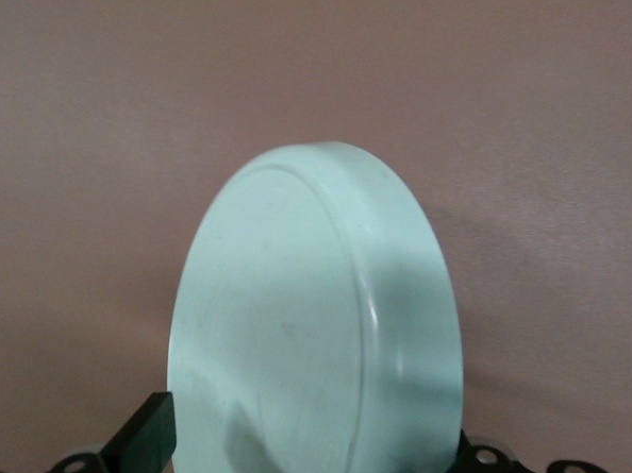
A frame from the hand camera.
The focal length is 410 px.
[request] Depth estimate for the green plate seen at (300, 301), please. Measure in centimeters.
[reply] approximately 12.1 centimeters
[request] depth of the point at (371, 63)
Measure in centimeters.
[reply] approximately 22.9 centimeters
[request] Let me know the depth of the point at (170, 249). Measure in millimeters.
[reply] approximately 257 millimeters
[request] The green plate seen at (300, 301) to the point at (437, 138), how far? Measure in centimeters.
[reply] approximately 13.9 centimeters
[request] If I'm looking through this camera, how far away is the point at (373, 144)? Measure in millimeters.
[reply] approximately 227 millimeters
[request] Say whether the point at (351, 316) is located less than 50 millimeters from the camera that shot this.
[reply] nope
